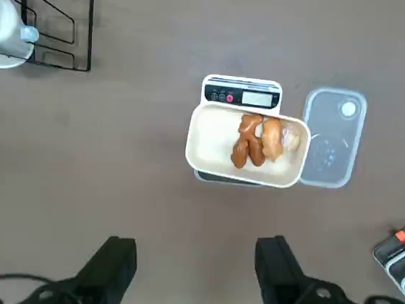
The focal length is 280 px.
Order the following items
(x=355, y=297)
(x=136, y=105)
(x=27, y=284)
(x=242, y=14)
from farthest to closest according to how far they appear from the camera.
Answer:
(x=27, y=284) → (x=355, y=297) → (x=136, y=105) → (x=242, y=14)

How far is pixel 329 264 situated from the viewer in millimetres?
589

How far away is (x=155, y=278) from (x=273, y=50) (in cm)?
54.4

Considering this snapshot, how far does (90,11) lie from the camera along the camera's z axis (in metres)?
0.528

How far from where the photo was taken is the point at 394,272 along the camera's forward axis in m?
0.508

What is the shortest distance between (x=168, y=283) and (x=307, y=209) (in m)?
0.350

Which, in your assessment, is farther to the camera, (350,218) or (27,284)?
(27,284)

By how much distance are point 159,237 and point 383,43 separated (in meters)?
0.584

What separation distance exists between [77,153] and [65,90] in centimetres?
12.6

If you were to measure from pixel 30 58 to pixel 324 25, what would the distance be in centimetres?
55.9

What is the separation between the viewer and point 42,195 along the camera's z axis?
0.616 m

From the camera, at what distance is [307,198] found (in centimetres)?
56.3

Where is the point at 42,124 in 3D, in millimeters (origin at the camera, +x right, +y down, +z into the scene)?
(-325, -55, 583)

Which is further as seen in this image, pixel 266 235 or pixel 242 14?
pixel 266 235

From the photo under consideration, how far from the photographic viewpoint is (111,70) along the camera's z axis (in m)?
0.547

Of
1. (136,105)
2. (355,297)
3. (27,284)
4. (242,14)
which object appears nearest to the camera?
(242,14)

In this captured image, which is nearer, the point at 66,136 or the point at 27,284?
the point at 66,136

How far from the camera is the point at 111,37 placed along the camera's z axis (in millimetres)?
535

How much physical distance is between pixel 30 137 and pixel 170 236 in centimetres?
35.8

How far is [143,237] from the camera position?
0.615m

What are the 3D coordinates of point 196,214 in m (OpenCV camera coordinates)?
(-0.011, 0.132, 0.592)

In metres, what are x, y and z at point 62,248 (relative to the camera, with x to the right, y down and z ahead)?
(-0.315, 0.218, 0.640)

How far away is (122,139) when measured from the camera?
573 millimetres
